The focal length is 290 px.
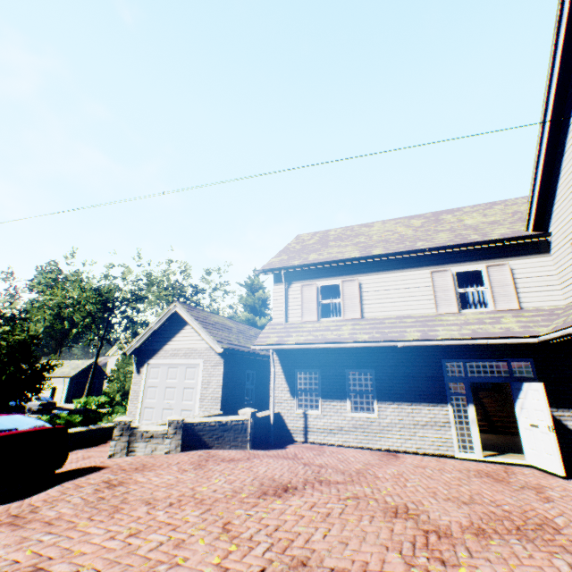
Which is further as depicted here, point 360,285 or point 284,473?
point 360,285

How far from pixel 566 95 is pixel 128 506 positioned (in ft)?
45.5

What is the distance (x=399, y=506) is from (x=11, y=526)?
6037 mm

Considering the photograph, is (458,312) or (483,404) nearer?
(458,312)

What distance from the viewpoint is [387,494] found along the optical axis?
568cm

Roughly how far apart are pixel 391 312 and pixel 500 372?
9.56 metres

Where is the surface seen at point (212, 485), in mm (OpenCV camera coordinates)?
(-1435, 3888, 5566)

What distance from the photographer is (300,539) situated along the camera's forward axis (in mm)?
3805

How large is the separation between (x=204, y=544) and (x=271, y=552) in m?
0.88

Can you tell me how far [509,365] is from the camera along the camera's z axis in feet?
29.6

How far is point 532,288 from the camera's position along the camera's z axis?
30.8 ft

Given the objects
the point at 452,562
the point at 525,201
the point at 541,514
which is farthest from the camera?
the point at 525,201

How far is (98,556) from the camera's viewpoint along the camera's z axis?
340 centimetres

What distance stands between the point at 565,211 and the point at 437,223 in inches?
213

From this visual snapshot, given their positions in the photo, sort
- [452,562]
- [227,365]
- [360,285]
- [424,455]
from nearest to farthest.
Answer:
[452,562] → [424,455] → [360,285] → [227,365]

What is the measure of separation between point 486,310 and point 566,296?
2.11 meters

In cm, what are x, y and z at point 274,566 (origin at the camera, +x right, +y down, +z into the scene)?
(-13, 317, 324)

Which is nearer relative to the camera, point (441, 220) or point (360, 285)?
point (360, 285)

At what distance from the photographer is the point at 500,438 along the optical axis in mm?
11617

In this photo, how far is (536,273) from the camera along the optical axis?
9461 millimetres

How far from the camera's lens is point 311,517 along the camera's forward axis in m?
4.46

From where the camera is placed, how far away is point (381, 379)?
10.2 m

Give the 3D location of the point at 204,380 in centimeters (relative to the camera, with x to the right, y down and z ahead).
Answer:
(-367, 423, 1284)
